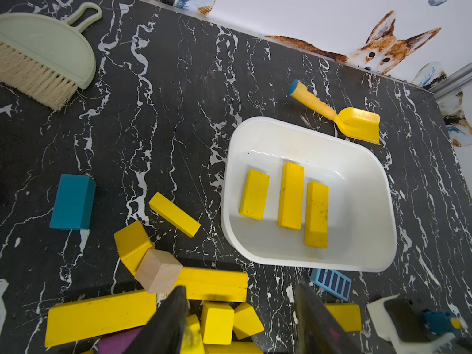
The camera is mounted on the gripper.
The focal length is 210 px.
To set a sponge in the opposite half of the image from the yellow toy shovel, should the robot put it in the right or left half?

left

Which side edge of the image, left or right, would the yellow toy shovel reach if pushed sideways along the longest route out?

left

